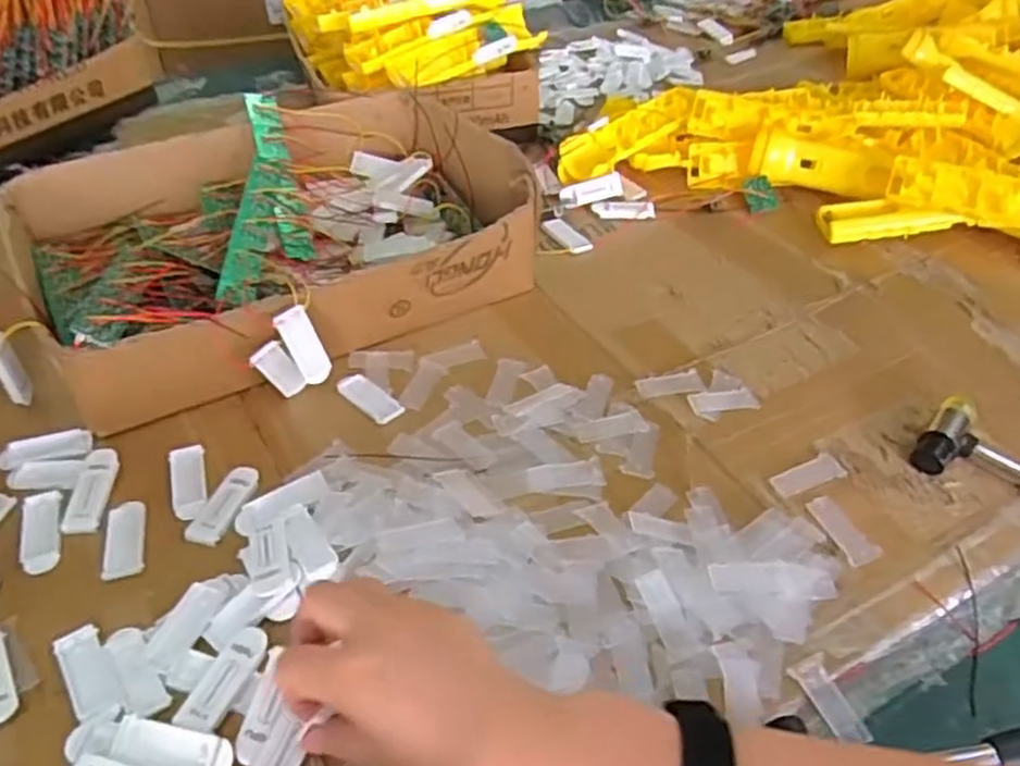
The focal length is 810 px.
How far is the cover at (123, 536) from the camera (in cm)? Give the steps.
Edge pixels: (124, 502), (121, 578)
Real size ≈ 4.5 cm
Apparent size = √((124 - 121)² + (578 - 502)²) = 76 px
Depth = focal length × real size / apparent size = 810 × 4.5 / 76 = 48.0 cm
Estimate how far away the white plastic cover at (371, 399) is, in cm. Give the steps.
Edge pixels: (344, 378), (395, 418)
Real size ≈ 4.6 cm
Apparent size = √((395 - 344)² + (418 - 378)²) = 65 px
Depth = focal length × real size / apparent size = 810 × 4.6 / 65 = 57.3 cm
